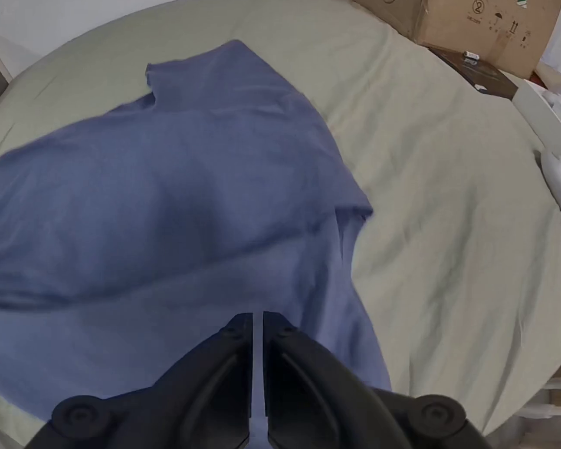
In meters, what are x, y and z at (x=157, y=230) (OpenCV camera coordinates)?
(-0.099, 0.006, 0.182)

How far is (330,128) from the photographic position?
0.239m

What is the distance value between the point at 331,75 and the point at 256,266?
0.889 ft

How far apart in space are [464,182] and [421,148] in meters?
0.059

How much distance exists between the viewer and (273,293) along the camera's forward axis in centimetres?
16.2

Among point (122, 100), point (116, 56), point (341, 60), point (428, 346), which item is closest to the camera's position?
point (428, 346)

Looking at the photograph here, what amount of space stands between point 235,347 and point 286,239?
0.110 m

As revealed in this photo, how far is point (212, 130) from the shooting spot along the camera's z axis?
0.230 m

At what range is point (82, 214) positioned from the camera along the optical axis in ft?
0.617

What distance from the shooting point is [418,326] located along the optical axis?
15.6 cm

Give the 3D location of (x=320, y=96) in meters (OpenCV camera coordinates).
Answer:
(0.050, -0.150, 0.264)

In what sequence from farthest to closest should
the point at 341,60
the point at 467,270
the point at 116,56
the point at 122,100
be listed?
1. the point at 116,56
2. the point at 341,60
3. the point at 122,100
4. the point at 467,270

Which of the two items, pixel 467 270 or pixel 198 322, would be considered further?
pixel 467 270

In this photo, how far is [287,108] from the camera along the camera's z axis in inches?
9.55

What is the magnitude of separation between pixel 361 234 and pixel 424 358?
0.356ft

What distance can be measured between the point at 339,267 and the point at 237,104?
0.655 feet

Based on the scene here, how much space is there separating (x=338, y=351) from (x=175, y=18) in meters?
0.744

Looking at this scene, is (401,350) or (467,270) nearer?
(401,350)

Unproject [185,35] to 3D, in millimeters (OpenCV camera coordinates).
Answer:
(-182, -382, 375)

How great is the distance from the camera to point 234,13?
1.423ft

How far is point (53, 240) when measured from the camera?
174 mm

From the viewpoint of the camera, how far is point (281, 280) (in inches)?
6.55

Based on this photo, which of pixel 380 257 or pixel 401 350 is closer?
pixel 401 350
